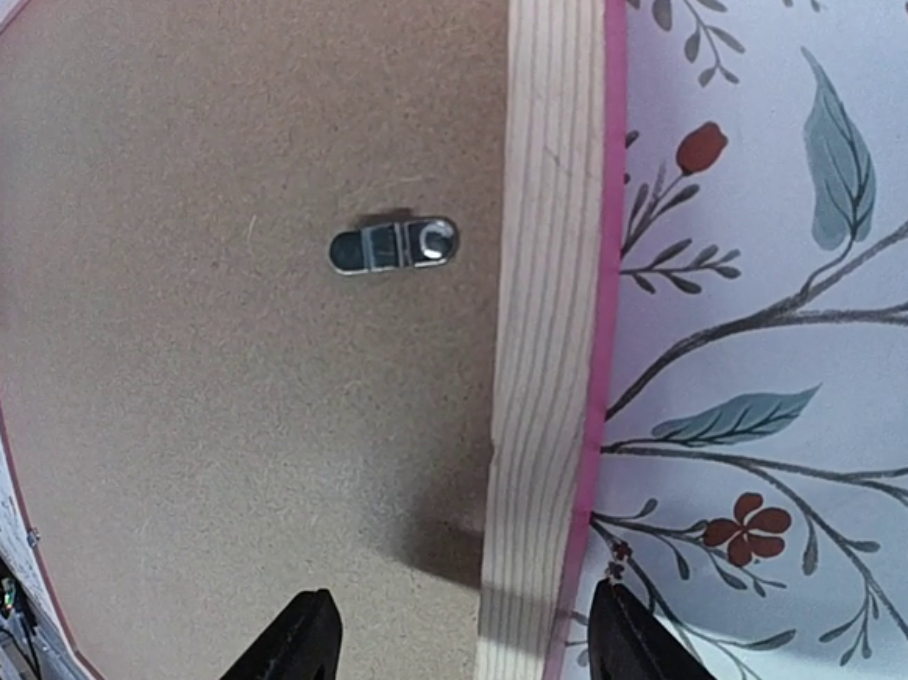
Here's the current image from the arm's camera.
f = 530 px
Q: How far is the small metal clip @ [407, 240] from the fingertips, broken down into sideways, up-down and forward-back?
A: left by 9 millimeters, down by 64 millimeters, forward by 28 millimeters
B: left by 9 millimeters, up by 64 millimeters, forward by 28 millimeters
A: B
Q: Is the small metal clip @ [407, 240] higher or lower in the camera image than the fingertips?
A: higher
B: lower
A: A
